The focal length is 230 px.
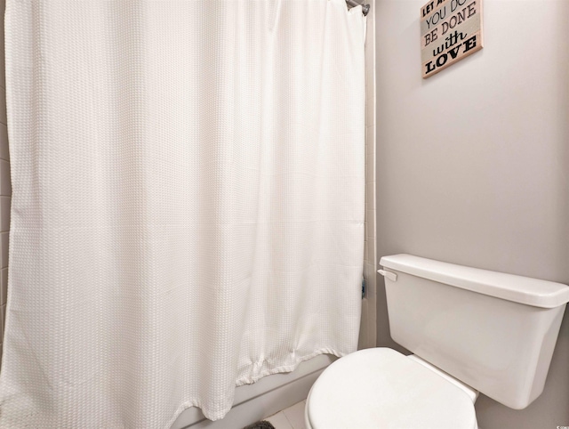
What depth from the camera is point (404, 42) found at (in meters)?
0.95

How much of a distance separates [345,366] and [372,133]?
0.98 m

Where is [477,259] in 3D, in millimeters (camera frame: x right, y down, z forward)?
(631, 147, 740)

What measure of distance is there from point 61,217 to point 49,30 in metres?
0.48

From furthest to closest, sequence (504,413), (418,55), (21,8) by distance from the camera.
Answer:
(418,55) > (504,413) > (21,8)

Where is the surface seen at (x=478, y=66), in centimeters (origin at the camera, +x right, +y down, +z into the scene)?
(62, -48, 73)

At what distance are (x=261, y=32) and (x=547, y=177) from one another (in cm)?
102

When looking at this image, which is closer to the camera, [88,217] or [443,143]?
[88,217]

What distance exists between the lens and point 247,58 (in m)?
0.84

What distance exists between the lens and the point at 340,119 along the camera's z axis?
1.01 meters

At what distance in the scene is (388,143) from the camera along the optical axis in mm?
1034

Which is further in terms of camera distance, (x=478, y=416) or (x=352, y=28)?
(x=352, y=28)

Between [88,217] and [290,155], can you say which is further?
[290,155]

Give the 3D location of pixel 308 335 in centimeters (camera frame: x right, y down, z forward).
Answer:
(11, 52, 98)

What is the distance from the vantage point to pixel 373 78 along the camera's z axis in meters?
1.09

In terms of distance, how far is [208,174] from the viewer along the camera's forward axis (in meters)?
0.78

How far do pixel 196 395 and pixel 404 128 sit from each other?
130 cm

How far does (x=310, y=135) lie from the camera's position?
3.16 feet

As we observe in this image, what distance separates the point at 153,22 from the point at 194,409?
1283mm

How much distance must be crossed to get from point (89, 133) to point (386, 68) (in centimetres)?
117

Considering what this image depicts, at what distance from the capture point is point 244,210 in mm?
831

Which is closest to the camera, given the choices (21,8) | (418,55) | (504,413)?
(21,8)

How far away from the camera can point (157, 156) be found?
2.31 feet
